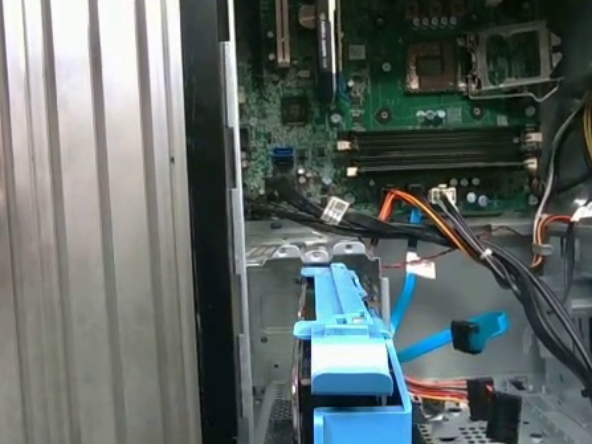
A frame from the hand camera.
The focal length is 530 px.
**Question:** Is the green motherboard @ (417, 45) or pixel (548, 422) the nearer one? Answer in a sentence.
**Answer:** For the green motherboard @ (417, 45) versus pixel (548, 422), closer to the camera is pixel (548, 422).

**Question:** Is pixel (379, 370) or pixel (66, 418) the nearer one? Answer in a sentence.
**Answer:** For pixel (379, 370) versus pixel (66, 418), closer to the camera is pixel (379, 370).

**Question:** Is pixel (69, 0) or pixel (346, 294) the nearer one? Answer in a sentence.
**Answer:** For pixel (69, 0) versus pixel (346, 294), closer to the camera is pixel (346, 294).

**Question:** Is pixel (315, 378) or pixel (16, 388) the nearer one? Answer in a sentence.
**Answer:** For pixel (315, 378) versus pixel (16, 388), closer to the camera is pixel (315, 378).

